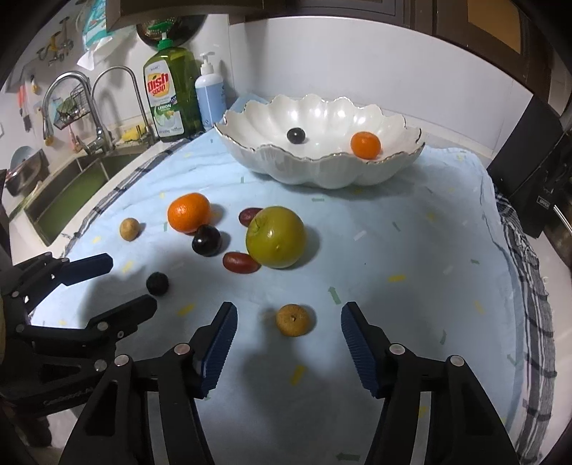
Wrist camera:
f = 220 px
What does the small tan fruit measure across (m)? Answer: 0.023 meters
